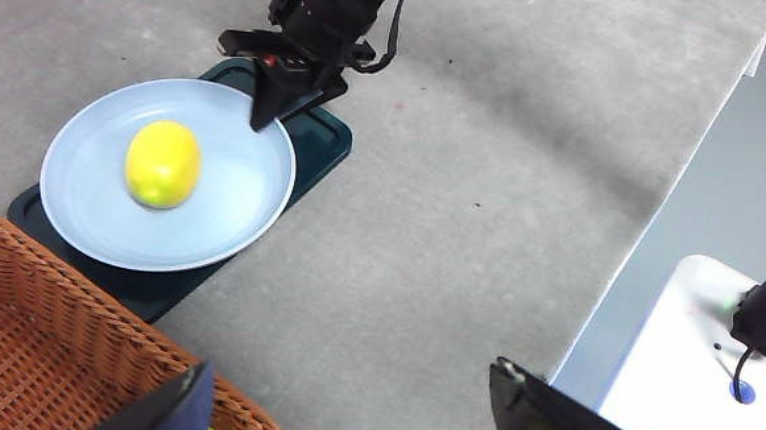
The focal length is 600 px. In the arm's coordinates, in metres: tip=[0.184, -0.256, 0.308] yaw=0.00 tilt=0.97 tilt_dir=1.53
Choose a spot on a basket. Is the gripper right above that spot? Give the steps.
Basket: pixel (0, 337)
Spot straight below the gripper: below the picture
Error right in the picture ≈ -0.239 m
Error up in the picture ≈ 0.156 m
Picture right, in the arm's axes = (cos(yaw), sin(yaw)) = (cos(0.00), sin(0.00)) = (1.000, 0.000)
Picture up, in the arm's axes = (-sin(yaw), cos(yaw)) = (0.000, 1.000)
Move = error right × picture right + error up × picture up = -0.239 × (1.000, 0.000) + 0.156 × (0.000, 1.000) = (-0.239, 0.156) m
Target = tip + move = (0.184, -0.256) + (-0.239, 0.156) = (-0.055, -0.100) m
Length of the move = √((-0.239)² + 0.156²) = 0.285 m
Lined up (within 0.02 m)? 0.285 ≥ 0.02, so no
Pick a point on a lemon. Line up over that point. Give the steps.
Lemon: pixel (161, 161)
Spot straight below the gripper: below the picture
Error right in the picture ≈ -0.139 m
Error up in the picture ≈ 0.287 m
Picture right, in the arm's axes = (cos(yaw), sin(yaw)) = (cos(0.00), sin(0.00)) = (1.000, 0.000)
Picture up, in the arm's axes = (-sin(yaw), cos(yaw)) = (0.000, 1.000)
Move = error right × picture right + error up × picture up = -0.139 × (1.000, 0.000) + 0.287 × (0.000, 1.000) = (-0.139, 0.287) m
Target = tip + move = (0.184, -0.256) + (-0.139, 0.287) = (0.045, 0.031) m
Length of the move = √((-0.139)² + 0.287²) = 0.319 m
Lined up already (within 0.02 m)? 0.319 ≥ 0.02, so no
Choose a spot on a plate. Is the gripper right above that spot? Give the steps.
Plate: pixel (231, 205)
Spot straight below the gripper: below the picture
Error right in the picture ≈ -0.089 m
Error up in the picture ≈ 0.283 m
Picture right, in the arm's axes = (cos(yaw), sin(yaw)) = (cos(0.00), sin(0.00)) = (1.000, 0.000)
Picture up, in the arm's axes = (-sin(yaw), cos(yaw)) = (0.000, 1.000)
Move = error right × picture right + error up × picture up = -0.089 × (1.000, 0.000) + 0.283 × (0.000, 1.000) = (-0.089, 0.283) m
Target = tip + move = (0.184, -0.256) + (-0.089, 0.283) = (0.095, 0.027) m
Length of the move = √((-0.089)² + 0.283²) = 0.297 m
Lined up (within 0.02 m)? 0.297 ≥ 0.02, so no
